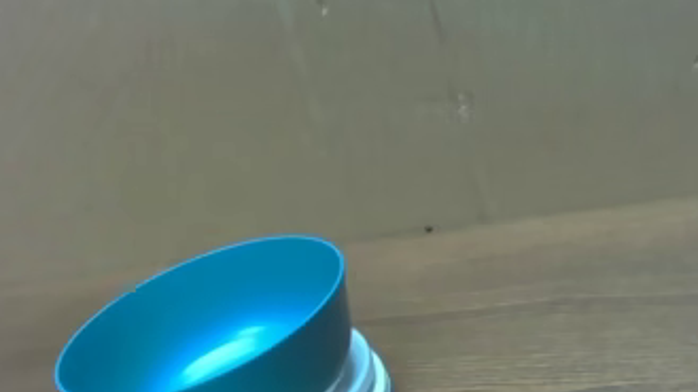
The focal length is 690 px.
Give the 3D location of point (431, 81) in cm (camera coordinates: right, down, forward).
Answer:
(7.3, -9.8, 60.4)

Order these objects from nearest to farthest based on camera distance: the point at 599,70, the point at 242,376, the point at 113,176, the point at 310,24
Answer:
1. the point at 242,376
2. the point at 599,70
3. the point at 310,24
4. the point at 113,176

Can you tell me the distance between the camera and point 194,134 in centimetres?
71.4

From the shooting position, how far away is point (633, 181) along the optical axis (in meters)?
0.575

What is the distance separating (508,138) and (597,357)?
24.6 centimetres

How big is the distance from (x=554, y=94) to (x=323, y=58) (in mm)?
204

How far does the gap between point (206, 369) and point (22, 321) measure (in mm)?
421

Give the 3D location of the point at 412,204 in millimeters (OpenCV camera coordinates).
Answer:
(62, 9, 661)

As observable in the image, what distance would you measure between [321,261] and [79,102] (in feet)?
1.432

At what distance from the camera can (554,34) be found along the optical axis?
1.808 feet

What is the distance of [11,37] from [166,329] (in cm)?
43.7

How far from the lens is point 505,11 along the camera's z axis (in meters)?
0.558

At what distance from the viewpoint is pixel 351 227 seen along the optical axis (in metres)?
0.696

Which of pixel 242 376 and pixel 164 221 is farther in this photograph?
pixel 164 221

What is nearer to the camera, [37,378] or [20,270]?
[37,378]

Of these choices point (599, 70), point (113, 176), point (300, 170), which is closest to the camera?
point (599, 70)

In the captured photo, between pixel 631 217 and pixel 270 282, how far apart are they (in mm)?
307

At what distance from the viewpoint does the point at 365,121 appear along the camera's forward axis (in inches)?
25.25

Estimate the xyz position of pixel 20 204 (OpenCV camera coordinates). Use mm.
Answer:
(-387, 12, 847)

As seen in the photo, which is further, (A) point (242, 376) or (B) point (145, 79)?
(B) point (145, 79)

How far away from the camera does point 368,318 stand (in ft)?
1.763

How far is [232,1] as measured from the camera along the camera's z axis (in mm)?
637

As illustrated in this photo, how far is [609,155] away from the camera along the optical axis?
1.885 feet
